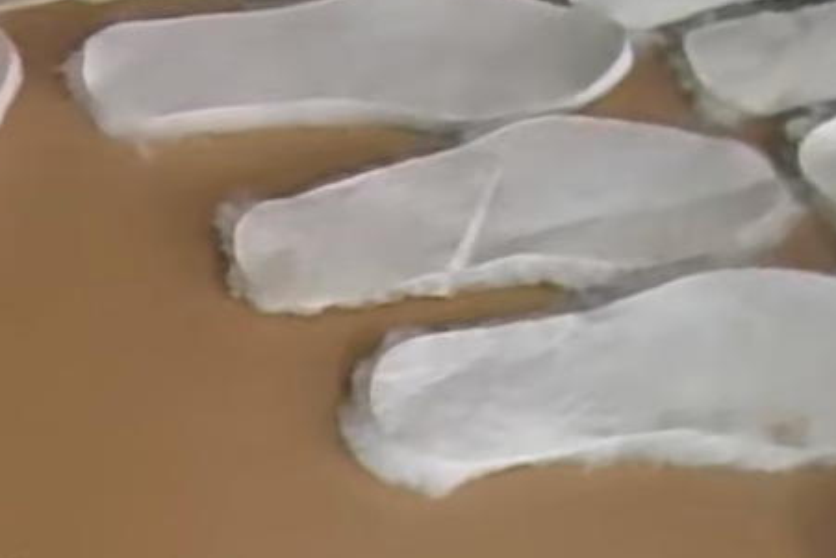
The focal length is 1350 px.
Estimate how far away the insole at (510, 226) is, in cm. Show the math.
Edges: (219, 233), (787, 184)
Physical span ≈ 27.7 cm
Span in pixels = √((787 - 219)² + (233 - 184)²) = 570 px
Distance = focal length · physical span / span in pixels = 1350 · 27.7 / 570 = 65.6 cm
